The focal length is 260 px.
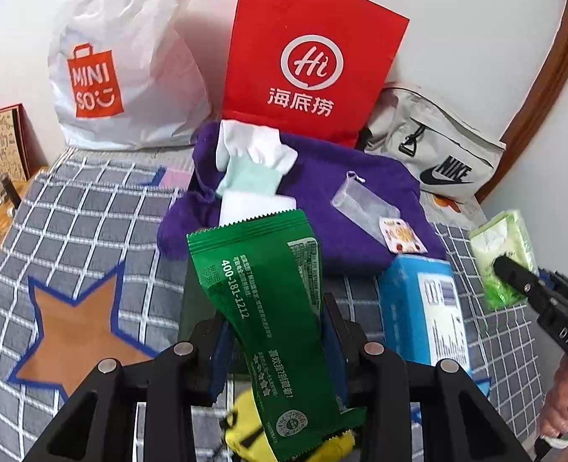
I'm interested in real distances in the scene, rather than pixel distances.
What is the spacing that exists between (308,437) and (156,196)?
0.300 meters

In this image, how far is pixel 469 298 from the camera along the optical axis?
312mm

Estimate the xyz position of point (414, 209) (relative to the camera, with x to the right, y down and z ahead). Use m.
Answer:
(0.207, -0.035, 0.375)

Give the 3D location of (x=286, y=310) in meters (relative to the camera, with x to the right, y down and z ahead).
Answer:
(0.001, 0.033, 0.103)

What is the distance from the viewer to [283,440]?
97mm

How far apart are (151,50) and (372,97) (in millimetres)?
309

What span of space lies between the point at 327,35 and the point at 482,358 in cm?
49.0

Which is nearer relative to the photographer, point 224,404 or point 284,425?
point 284,425

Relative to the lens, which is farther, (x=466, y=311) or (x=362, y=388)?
(x=466, y=311)

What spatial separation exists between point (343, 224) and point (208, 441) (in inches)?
11.65

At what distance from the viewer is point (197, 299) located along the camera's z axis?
0.588ft

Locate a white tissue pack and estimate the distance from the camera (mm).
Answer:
(251, 177), 304 mm

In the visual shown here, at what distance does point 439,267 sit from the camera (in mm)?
264

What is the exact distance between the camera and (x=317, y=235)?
0.316m

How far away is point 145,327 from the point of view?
20.2cm

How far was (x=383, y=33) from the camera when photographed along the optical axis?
10.13 inches

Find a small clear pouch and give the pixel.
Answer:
(359,204)

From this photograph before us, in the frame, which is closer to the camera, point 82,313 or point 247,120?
point 82,313

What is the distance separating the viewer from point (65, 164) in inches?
10.80
